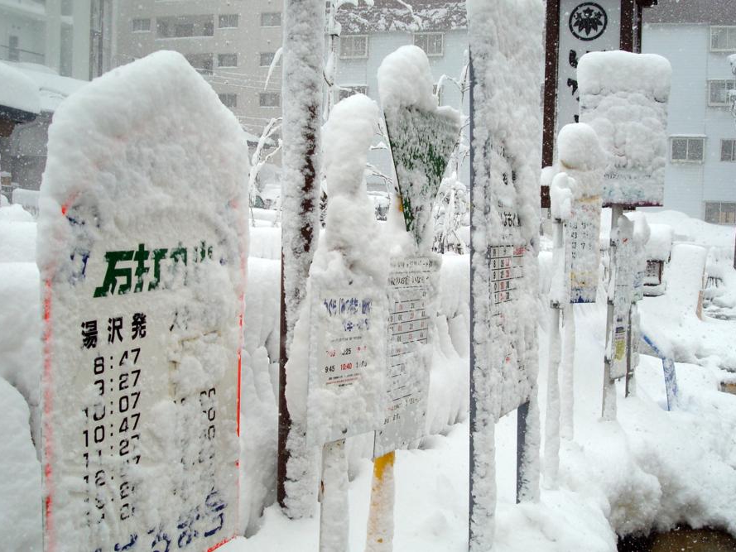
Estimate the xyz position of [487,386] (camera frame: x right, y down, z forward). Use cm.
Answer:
(53, 49, 255)

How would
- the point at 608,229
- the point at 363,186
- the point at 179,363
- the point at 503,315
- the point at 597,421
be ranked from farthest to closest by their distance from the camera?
the point at 608,229
the point at 597,421
the point at 503,315
the point at 363,186
the point at 179,363

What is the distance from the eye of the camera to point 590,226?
4277 millimetres

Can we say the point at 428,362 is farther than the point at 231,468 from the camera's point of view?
Yes

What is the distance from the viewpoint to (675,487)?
423 cm

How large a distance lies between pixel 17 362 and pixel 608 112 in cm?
466

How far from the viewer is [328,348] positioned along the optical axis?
174 centimetres

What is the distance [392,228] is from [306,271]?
0.69 m

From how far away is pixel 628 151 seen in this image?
486 centimetres

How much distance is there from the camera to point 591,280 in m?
4.35

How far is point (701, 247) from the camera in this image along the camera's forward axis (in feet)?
38.9

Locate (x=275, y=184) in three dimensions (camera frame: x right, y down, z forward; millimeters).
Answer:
(-3658, -3634, 22919)

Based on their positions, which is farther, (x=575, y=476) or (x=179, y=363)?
(x=575, y=476)

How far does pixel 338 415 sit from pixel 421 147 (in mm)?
1025

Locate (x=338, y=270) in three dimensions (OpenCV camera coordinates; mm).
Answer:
(-90, -18, 1761)

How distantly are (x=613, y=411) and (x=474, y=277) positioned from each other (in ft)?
9.88

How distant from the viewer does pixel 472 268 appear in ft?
8.30

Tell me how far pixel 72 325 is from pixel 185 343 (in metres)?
0.33

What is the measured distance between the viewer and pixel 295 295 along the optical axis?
8.70ft

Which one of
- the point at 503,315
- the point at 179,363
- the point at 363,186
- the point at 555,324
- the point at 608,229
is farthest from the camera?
the point at 608,229

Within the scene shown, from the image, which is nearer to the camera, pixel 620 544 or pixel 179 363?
pixel 179 363

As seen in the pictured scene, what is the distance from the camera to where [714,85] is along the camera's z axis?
94.0ft

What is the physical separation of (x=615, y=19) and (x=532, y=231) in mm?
3487
